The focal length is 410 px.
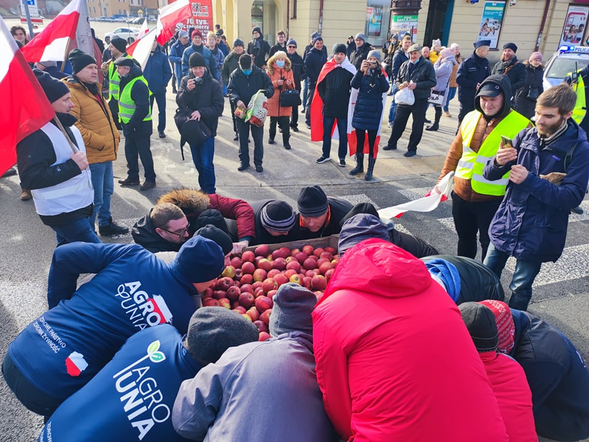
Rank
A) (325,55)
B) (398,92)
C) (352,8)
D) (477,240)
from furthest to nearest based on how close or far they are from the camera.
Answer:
(352,8) > (325,55) > (398,92) > (477,240)

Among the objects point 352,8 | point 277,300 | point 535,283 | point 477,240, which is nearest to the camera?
point 277,300

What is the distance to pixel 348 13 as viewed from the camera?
20.2m

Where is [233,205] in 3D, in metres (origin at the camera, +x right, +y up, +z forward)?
(-0.67, 0.17, 4.52)

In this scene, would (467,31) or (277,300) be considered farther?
(467,31)

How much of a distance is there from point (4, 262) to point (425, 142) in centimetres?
896

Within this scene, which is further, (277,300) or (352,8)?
(352,8)

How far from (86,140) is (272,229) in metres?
2.76

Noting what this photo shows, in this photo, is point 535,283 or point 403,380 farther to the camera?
point 535,283

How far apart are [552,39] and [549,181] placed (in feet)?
83.1

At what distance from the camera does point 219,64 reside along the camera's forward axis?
42.6 feet

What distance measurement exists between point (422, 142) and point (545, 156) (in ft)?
23.4

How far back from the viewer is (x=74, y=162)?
12.5 feet

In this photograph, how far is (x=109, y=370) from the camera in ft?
7.12

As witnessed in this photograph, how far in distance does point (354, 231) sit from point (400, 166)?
241 inches

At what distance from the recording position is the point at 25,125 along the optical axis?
10.8 feet

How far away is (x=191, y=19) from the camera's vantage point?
19.6 metres

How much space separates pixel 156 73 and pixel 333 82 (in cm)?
409

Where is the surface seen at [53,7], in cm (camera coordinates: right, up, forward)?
(-4235, 3755, 7178)

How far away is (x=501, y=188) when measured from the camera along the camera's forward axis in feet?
13.5

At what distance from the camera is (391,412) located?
5.40 feet

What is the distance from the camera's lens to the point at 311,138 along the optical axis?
891 centimetres

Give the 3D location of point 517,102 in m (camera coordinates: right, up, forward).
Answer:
(5.55, 2.95, 10.20)
